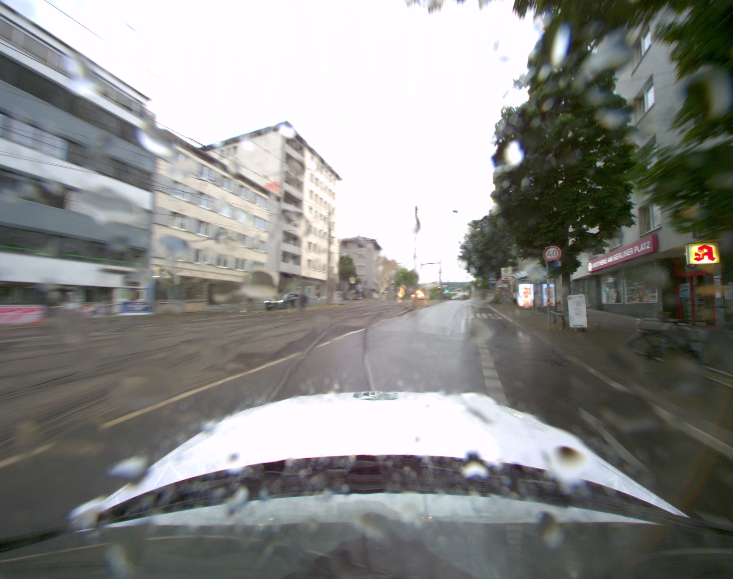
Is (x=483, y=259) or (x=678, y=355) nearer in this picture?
(x=678, y=355)

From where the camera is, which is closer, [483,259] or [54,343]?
[54,343]

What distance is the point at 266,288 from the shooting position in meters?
36.8

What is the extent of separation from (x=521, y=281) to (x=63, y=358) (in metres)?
24.0

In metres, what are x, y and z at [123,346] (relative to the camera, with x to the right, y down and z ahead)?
(-7.01, 1.64, 7.75)

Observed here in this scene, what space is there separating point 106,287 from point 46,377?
21050mm

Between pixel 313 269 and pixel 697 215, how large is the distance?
139 feet

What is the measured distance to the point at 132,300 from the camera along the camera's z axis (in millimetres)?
20914

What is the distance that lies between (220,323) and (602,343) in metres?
15.0

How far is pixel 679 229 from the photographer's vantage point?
14.0 feet

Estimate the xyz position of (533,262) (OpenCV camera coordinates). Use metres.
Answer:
(6.44, -1.00, 10.91)

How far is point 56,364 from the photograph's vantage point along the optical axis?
225 inches

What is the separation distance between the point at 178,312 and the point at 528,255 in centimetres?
2398

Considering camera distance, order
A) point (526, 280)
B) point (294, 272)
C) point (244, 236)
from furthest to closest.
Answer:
1. point (294, 272)
2. point (244, 236)
3. point (526, 280)

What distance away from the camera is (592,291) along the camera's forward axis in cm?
2040

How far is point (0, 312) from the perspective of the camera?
42.9 feet

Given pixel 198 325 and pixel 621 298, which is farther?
pixel 621 298

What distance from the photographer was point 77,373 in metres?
5.12

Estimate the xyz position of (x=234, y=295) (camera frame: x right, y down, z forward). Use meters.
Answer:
(-19.33, 1.09, 38.75)

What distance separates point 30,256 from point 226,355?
63.5 feet

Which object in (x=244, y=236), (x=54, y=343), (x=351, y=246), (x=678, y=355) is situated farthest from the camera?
(x=351, y=246)

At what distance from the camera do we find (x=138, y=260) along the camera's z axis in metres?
22.0

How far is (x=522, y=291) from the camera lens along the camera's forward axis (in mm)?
21181
